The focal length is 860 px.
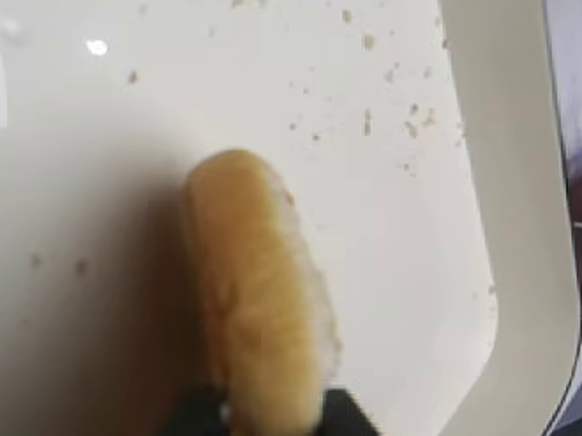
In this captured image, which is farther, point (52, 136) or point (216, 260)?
point (52, 136)

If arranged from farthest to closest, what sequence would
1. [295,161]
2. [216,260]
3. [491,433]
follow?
1. [491,433]
2. [295,161]
3. [216,260]

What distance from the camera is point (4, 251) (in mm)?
139

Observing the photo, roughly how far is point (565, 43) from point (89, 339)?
147 millimetres

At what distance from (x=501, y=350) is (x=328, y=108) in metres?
0.12

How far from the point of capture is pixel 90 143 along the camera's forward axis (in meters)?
0.15

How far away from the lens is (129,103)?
0.15m

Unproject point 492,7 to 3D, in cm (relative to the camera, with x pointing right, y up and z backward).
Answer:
(5.1, 5.3, -22.3)

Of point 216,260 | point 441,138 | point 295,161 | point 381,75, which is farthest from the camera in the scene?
point 441,138

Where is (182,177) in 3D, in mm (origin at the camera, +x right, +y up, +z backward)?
(-21, 8, -166)

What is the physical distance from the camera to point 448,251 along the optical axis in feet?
0.82

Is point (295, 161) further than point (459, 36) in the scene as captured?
No

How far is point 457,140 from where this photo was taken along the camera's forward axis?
245 millimetres

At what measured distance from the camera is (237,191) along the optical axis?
121mm

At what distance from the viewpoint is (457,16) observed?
0.23 m

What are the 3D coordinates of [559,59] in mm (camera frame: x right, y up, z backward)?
(70, 41, -230)

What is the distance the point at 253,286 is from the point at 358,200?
10.7cm

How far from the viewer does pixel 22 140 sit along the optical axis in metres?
0.14

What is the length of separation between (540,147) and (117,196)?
0.13m

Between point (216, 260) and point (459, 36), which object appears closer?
point (216, 260)

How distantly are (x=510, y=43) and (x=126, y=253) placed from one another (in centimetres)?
12.2

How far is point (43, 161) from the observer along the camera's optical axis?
0.466 feet

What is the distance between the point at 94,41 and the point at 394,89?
9.2cm
